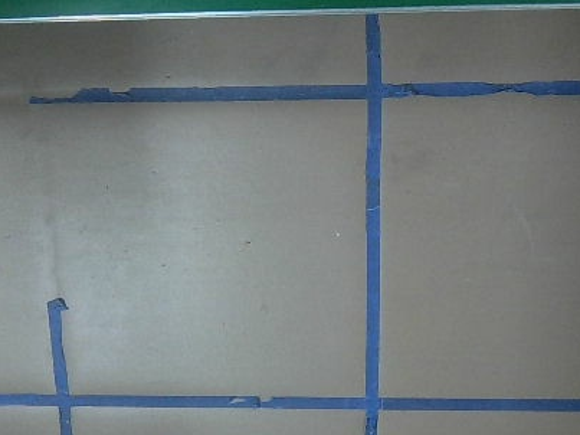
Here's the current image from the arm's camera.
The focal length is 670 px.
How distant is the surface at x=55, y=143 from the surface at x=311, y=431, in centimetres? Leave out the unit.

29.5

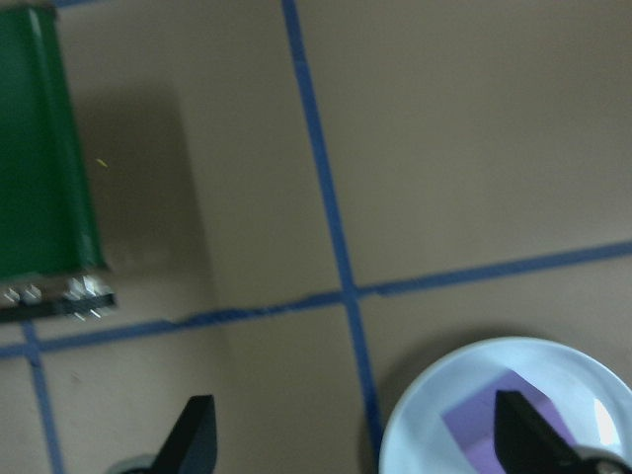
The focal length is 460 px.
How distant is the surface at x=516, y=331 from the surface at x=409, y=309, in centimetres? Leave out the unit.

7.8

